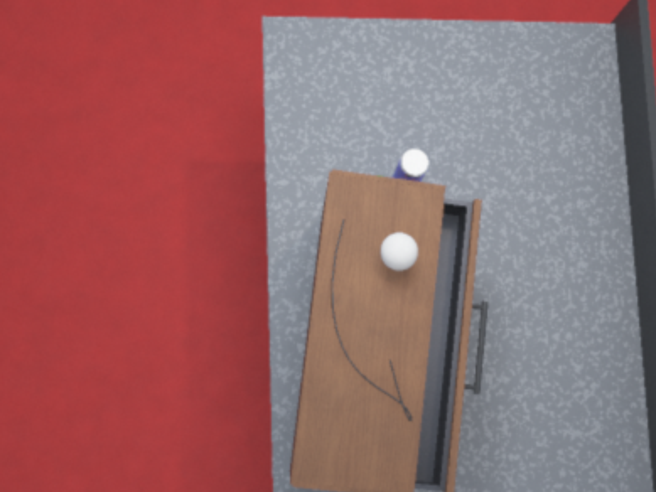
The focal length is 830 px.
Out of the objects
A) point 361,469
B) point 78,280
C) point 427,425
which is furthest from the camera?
point 78,280

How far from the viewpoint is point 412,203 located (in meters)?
1.319

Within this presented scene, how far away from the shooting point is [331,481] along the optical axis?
122.9 cm

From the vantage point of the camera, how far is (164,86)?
2422 mm

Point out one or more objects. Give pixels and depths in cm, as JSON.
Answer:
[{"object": "ball", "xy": [398, 251], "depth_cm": 124.5}]

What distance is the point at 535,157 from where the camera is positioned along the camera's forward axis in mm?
1664

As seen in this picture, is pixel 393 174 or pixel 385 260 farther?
pixel 393 174

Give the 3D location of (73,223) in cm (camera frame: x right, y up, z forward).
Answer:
(-68.7, 5.9, 233.3)

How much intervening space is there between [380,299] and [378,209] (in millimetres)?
142

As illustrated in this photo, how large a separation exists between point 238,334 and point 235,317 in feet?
0.155

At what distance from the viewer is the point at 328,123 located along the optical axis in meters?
1.655

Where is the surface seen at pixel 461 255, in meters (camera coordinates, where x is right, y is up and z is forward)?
(0.217, -0.015, 1.346)

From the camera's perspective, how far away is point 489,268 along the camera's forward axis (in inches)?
63.53

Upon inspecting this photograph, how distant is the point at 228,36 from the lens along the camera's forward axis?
8.077 ft

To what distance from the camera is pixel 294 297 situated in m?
1.584

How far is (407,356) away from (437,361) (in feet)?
0.377

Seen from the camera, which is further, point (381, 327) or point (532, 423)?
point (532, 423)

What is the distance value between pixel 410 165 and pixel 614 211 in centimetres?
45.9
